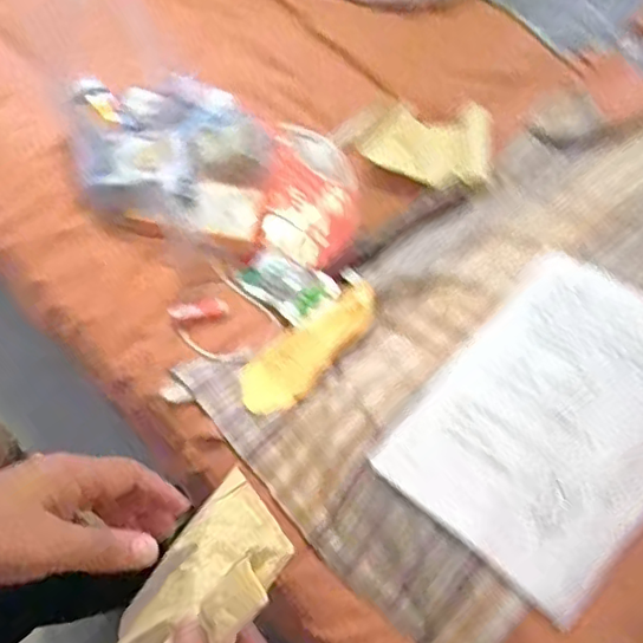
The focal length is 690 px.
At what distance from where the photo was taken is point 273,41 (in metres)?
1.074

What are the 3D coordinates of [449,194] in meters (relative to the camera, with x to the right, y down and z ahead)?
(0.157, -0.156, 0.841)

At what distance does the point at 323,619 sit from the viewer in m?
0.673

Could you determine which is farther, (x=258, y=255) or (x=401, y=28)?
(x=401, y=28)

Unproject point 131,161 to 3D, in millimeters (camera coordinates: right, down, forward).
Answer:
(-225, -190, 812)

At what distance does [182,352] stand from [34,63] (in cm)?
60.5

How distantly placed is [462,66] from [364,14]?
17.3cm

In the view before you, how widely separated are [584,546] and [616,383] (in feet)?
0.485

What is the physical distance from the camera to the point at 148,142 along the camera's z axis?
819mm

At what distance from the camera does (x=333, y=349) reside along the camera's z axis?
0.735m

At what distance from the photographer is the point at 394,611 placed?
637mm

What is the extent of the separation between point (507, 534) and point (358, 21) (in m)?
0.812

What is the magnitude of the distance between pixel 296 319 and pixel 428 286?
0.157 metres

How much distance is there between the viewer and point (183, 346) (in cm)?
78.6

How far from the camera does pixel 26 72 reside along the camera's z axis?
1.075 metres

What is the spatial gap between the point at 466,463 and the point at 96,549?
359 mm

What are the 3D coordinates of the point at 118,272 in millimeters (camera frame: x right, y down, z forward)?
(-238, -57, 803)

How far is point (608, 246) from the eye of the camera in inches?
28.46

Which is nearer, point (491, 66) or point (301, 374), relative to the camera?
point (301, 374)

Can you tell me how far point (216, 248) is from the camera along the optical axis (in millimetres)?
807

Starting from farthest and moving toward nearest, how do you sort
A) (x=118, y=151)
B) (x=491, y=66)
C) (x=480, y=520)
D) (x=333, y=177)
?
(x=491, y=66) > (x=333, y=177) > (x=118, y=151) > (x=480, y=520)

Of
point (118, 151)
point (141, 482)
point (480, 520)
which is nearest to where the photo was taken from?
point (141, 482)
